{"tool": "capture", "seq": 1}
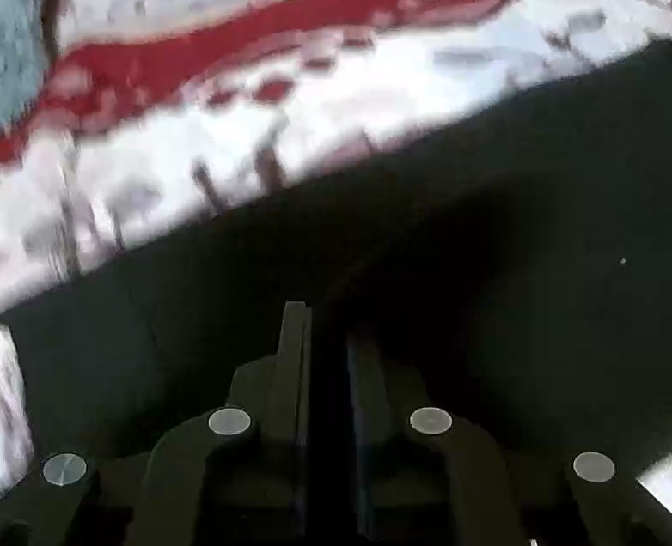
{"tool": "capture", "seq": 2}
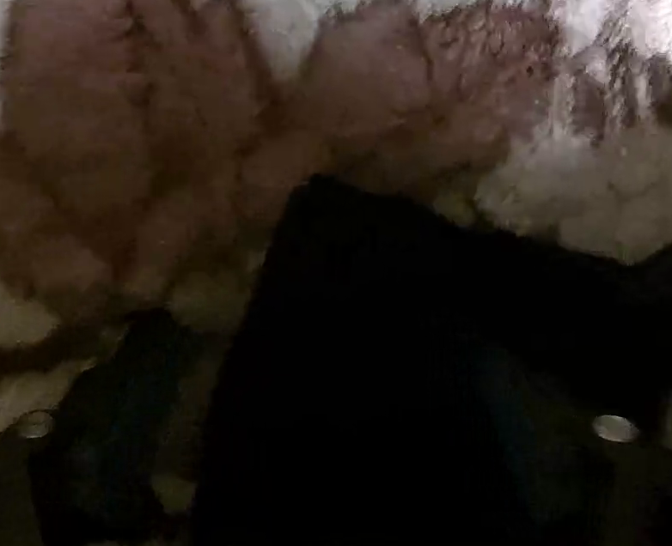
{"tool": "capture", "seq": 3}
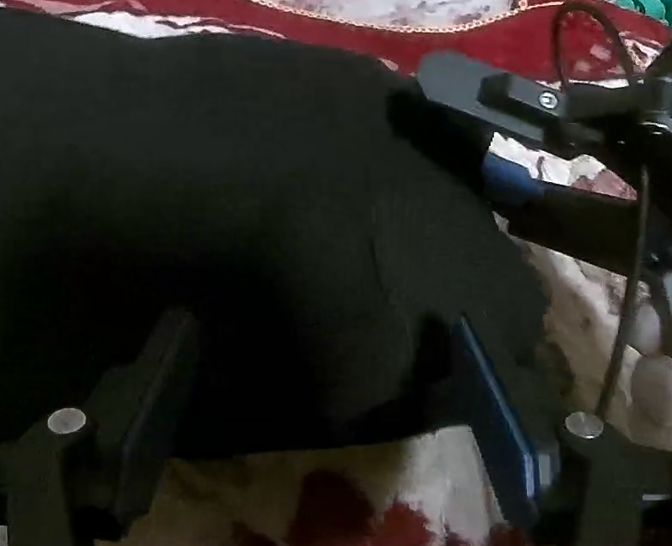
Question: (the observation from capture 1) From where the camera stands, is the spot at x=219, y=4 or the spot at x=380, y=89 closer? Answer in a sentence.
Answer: Of the spot at x=219, y=4 and the spot at x=380, y=89, the shallower in depth is the spot at x=380, y=89.

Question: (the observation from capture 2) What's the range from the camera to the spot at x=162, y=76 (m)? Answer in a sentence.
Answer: The distance from the camera to the spot at x=162, y=76 is 0.087 m.

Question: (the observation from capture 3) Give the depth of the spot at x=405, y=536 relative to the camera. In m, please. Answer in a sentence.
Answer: The spot at x=405, y=536 sits 0.171 m from the camera.

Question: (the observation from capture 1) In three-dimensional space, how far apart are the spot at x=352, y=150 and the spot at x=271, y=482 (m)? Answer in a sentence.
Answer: The vector from the spot at x=352, y=150 to the spot at x=271, y=482 has a length of 0.183 m.

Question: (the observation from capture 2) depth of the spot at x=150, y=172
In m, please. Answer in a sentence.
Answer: The camera is separated from the spot at x=150, y=172 by 0.098 m.

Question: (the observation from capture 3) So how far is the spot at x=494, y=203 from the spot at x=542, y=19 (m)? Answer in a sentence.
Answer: distance from the spot at x=494, y=203 to the spot at x=542, y=19 is roughly 0.385 m

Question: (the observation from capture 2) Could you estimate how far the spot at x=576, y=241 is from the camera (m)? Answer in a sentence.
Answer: The range from the camera to the spot at x=576, y=241 is 0.144 m.

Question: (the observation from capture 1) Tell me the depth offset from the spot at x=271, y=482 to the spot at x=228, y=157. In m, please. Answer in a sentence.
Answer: From the viewpoint, the spot at x=228, y=157 is farther than the spot at x=271, y=482 by approximately 0.171 m.

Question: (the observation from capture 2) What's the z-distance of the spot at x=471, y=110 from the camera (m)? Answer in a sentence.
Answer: The spot at x=471, y=110 lies at roughly 0.107 m from the camera.

